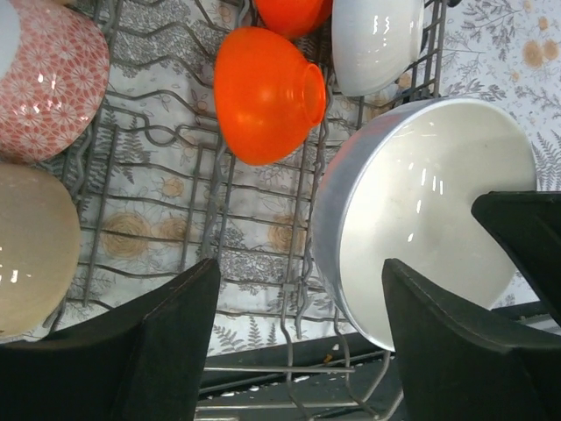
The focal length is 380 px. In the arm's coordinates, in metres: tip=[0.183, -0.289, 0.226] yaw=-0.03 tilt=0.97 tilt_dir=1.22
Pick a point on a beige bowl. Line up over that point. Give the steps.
Beige bowl: pixel (5, 212)
Spot straight below the gripper: (208, 241)
Error right in the image ≈ -0.130 m
Error up in the image ≈ 0.022 m
Image right, in the arm's axes = (cos(yaw), sin(yaw)) = (cos(-0.03), sin(-0.03)) = (1.000, -0.030)
Image up, in the arm's axes = (-sin(yaw), cos(yaw)) = (0.030, 1.000)
Move = error right × image right + error up × image up = -0.130 × (1.000, -0.030) + 0.022 × (0.030, 1.000) = (-0.129, 0.026) m
Target = tip + move = (0.183, -0.289) + (-0.129, 0.026) = (0.054, -0.263) m
Distance to move = √((-0.129)² + 0.026²) = 0.132 m
Lined up to begin with (within 0.02 m)? 0.132 ≥ 0.02, so no
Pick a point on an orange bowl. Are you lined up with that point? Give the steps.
Orange bowl: pixel (269, 83)
Spot straight below the gripper: (208, 241)
Error right in the image ≈ 0.025 m
Error up in the image ≈ 0.118 m
Image right, in the arm's axes = (cos(yaw), sin(yaw)) = (cos(-0.03), sin(-0.03)) = (1.000, -0.030)
Image up, in the arm's axes = (-sin(yaw), cos(yaw)) = (0.030, 1.000)
Move = error right × image right + error up × image up = 0.025 × (1.000, -0.030) + 0.118 × (0.030, 1.000) = (0.029, 0.117) m
Target = tip + move = (0.183, -0.289) + (0.029, 0.117) = (0.212, -0.172) m
Distance to move = √(0.029² + 0.117²) = 0.121 m
Lined up (within 0.02 m)? 0.121 ≥ 0.02, so no
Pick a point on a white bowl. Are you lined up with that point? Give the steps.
White bowl: pixel (377, 25)
Spot straight below the gripper: (208, 241)
Error right in the image ≈ 0.113 m
Error up in the image ≈ 0.175 m
Image right, in the arm's axes = (cos(yaw), sin(yaw)) = (cos(-0.03), sin(-0.03)) = (1.000, -0.030)
Image up, in the arm's axes = (-sin(yaw), cos(yaw)) = (0.030, 1.000)
Move = error right × image right + error up × image up = 0.113 × (1.000, -0.030) + 0.175 × (0.030, 1.000) = (0.118, 0.172) m
Target = tip + move = (0.183, -0.289) + (0.118, 0.172) = (0.301, -0.117) m
Distance to move = √(0.118² + 0.172²) = 0.209 m
Lined up (within 0.02 m)? 0.209 ≥ 0.02, so no
